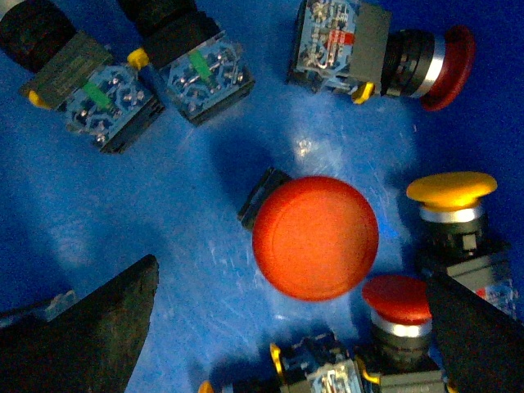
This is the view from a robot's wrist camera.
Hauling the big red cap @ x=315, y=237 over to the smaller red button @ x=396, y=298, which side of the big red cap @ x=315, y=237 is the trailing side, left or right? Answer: left
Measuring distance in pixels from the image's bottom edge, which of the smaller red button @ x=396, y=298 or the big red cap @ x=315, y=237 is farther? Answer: the big red cap
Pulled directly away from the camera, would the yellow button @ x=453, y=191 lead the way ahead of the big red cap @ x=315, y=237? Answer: yes
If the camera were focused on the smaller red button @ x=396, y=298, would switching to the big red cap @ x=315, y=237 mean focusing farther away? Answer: no
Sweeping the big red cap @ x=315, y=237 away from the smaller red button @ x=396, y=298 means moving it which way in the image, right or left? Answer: left
